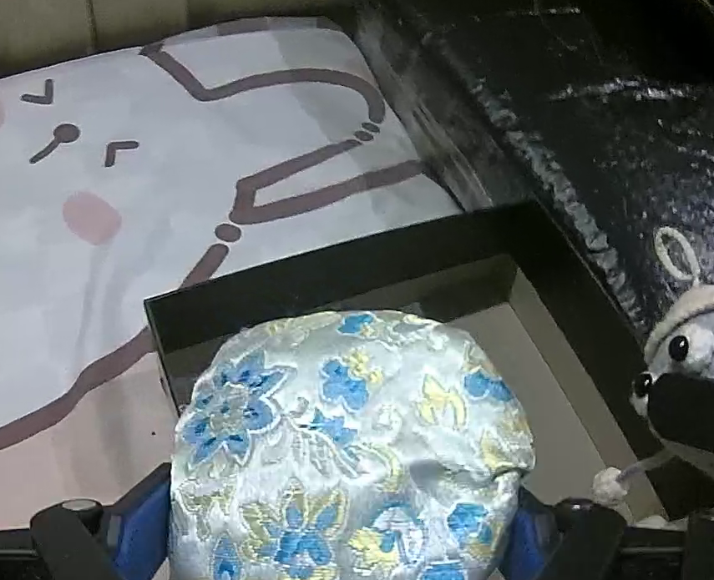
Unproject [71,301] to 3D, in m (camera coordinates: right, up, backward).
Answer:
(-0.150, -0.005, -0.305)

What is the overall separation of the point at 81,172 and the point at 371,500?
0.321 metres

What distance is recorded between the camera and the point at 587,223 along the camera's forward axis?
11.70 inches

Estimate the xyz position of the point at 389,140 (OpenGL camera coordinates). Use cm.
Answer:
(2.2, 10.0, -41.0)

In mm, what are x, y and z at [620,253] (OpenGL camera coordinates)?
(130, 19, -290)

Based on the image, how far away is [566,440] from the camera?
30.6 cm

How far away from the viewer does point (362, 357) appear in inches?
4.86

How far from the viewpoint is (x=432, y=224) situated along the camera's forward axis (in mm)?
290

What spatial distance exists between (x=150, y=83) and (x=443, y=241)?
0.785 feet

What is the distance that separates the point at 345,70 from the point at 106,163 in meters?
0.184

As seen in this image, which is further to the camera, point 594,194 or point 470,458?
point 594,194

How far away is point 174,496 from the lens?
0.378ft

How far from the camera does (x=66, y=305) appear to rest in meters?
0.304

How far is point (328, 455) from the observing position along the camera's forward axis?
11.0 cm

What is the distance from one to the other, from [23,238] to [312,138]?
19.0 centimetres

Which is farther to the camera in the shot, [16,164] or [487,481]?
[16,164]

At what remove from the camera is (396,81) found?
410mm

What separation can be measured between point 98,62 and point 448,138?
9.83 inches

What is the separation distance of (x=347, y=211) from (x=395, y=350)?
0.248 metres

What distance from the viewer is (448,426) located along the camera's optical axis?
0.115 m

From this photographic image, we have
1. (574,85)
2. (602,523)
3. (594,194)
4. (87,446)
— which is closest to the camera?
(602,523)

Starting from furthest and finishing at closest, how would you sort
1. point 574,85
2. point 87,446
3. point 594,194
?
1. point 574,85
2. point 594,194
3. point 87,446

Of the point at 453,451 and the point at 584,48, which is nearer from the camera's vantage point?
the point at 453,451
